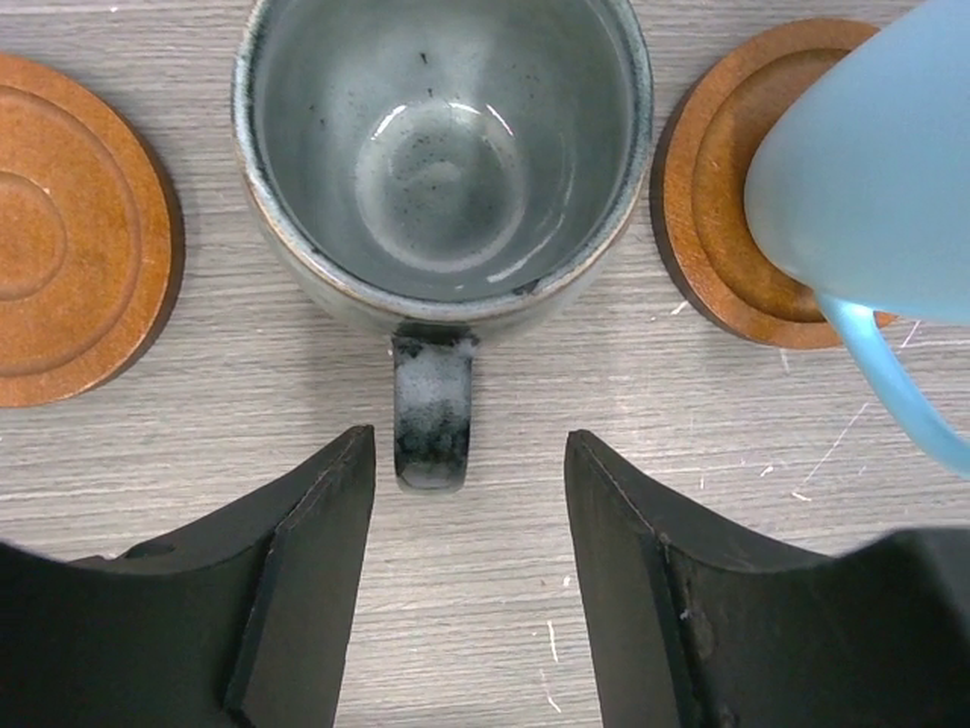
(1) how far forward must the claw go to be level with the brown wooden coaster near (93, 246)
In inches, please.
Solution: Approximately 2.7 inches.
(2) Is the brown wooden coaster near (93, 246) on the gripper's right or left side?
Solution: My answer: left.
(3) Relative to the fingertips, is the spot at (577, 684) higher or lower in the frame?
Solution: The spot at (577, 684) is lower in the frame.
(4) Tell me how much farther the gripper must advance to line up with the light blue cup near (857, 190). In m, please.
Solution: I'd say 0.037 metres.
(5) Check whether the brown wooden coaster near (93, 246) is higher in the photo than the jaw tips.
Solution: Yes.
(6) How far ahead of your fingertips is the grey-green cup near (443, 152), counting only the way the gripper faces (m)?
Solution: I'd say 0.093 metres.
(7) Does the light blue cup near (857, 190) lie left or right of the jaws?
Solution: Right, judging by the image.
